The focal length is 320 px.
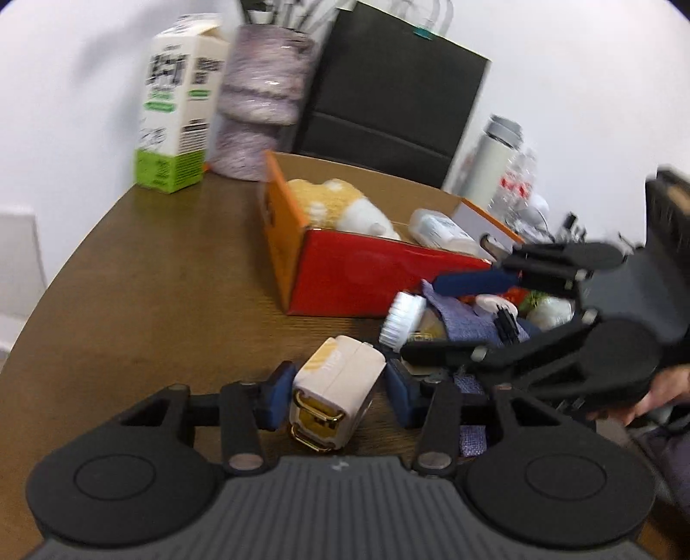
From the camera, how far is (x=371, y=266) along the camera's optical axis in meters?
0.221

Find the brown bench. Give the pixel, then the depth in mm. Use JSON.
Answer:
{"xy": [151, 276], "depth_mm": 218}

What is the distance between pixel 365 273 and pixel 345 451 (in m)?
0.120

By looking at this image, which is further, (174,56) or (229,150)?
(229,150)

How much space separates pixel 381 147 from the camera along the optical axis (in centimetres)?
46.8

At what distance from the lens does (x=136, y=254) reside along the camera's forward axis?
233 mm

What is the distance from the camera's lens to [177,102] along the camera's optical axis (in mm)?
281

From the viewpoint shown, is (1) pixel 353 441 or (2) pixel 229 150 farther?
(2) pixel 229 150

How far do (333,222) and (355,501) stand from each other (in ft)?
1.007

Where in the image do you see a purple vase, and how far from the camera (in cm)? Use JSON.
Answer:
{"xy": [259, 104], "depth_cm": 37.7}

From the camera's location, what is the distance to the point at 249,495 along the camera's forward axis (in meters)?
0.048

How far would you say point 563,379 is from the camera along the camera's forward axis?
0.355ft

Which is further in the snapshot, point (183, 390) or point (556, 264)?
point (556, 264)

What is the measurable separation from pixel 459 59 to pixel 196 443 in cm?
57.7

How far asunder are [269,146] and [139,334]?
0.363 m

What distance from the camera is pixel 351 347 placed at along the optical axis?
0.520 ft

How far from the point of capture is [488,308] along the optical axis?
235 millimetres

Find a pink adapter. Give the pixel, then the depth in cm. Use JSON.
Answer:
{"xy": [337, 384], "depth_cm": 13.8}

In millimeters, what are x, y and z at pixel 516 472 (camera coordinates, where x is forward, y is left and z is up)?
(50, -35, -37)

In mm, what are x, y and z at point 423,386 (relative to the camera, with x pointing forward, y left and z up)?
(108, -29, -35)
